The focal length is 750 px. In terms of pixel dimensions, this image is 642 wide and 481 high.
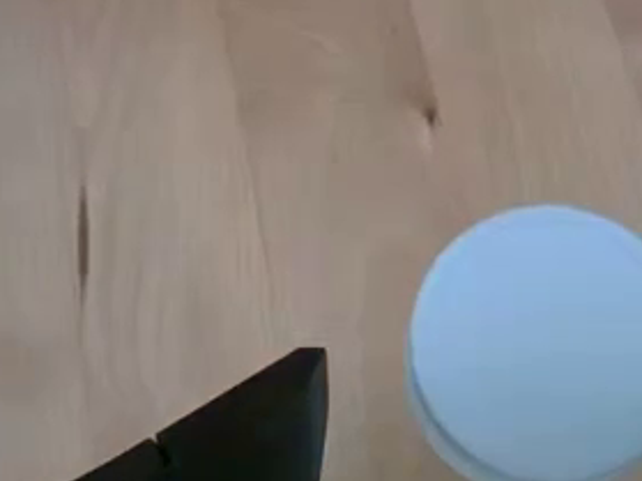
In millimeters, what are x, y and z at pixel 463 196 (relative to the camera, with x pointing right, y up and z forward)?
(34, 10, 173)

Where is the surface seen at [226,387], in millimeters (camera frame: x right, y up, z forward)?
(-21, -33, 170)

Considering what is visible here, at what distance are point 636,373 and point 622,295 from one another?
1.0 cm

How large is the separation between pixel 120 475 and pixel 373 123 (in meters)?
0.128

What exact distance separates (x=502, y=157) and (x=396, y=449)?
2.83 inches

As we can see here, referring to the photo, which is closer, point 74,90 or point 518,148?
point 518,148

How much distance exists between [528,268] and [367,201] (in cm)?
8.5

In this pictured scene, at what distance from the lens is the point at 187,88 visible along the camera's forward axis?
194 mm

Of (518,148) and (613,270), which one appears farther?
(518,148)

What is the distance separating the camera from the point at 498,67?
0.596ft

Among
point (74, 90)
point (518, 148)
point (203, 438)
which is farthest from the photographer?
point (74, 90)

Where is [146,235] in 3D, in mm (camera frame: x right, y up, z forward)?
(-41, 1, 184)

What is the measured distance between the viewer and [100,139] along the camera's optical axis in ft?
0.638

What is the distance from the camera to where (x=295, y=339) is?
17.0cm

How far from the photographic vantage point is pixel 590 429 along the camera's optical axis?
87 millimetres

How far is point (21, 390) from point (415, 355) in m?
0.117

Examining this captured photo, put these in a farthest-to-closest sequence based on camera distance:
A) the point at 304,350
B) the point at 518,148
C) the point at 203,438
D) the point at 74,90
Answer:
the point at 74,90 > the point at 518,148 > the point at 304,350 > the point at 203,438

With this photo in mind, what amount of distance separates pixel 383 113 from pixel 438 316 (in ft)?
0.317

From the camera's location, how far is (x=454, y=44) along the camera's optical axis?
186 millimetres

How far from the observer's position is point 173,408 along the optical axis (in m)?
0.171

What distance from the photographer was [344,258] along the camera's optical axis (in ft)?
0.571

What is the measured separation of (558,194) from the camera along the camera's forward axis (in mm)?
170

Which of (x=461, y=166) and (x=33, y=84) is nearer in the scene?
(x=461, y=166)
